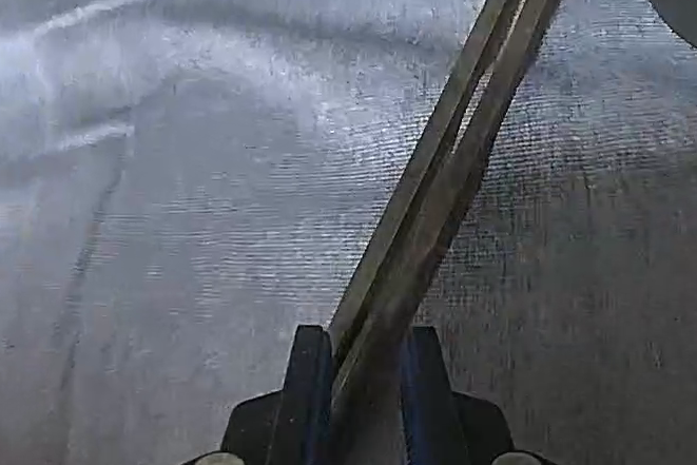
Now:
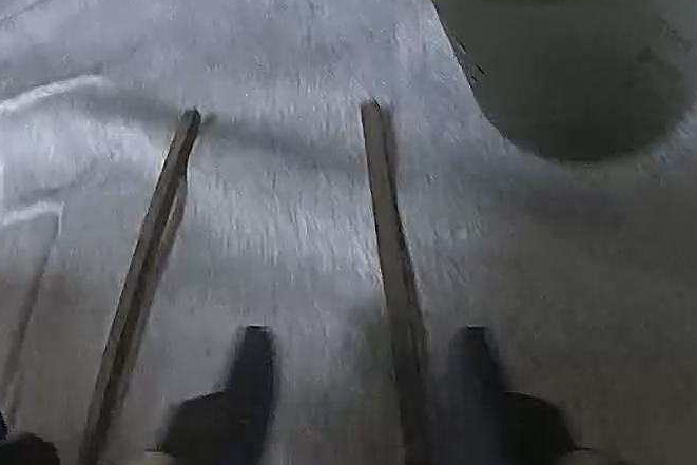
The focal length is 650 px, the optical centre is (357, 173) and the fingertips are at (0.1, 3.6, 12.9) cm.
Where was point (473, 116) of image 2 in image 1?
[649, 20]
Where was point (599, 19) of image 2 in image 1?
out of view
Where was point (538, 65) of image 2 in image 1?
out of view
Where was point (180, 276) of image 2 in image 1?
[299, 201]
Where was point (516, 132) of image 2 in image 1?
out of view
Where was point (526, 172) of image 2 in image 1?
out of view
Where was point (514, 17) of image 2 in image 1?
out of view
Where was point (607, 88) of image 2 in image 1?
out of view
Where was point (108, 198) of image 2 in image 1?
[193, 115]
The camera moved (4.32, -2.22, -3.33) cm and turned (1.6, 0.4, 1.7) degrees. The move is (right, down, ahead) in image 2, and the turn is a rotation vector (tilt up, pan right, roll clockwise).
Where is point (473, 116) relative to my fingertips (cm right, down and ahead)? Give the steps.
Match in image 1: (649, 20)
Lens distortion: too large to triangulate
Depth by eye ≈ 19.8 cm
Right of the camera = (x - centre x) × depth / focal length = (473 - 357) × 19.8 / 650 = 3.5 cm
Down from the camera = (y - centre y) × depth / focal length = (116 - 173) × 19.8 / 650 = -1.7 cm
Offset = (right, down, depth) - fingertips = (3.5, -1.7, 19.8) - (0.1, 3.6, 12.9) = (3.4, -5.3, 6.9) cm
Between the fingers? no
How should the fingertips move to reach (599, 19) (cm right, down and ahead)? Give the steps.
Match in image 1: out of view, so can't triangulate
Depth by eye ≈ 12.6 cm
Right of the camera ≈ 5.0 cm
Down from the camera ≈ -3.2 cm
Offset = (right, down, depth) - fingertips = (5.0, -3.2, 12.6) - (0.1, 3.6, 12.9) = (4.9, -6.8, -0.3) cm
Between the fingers? no
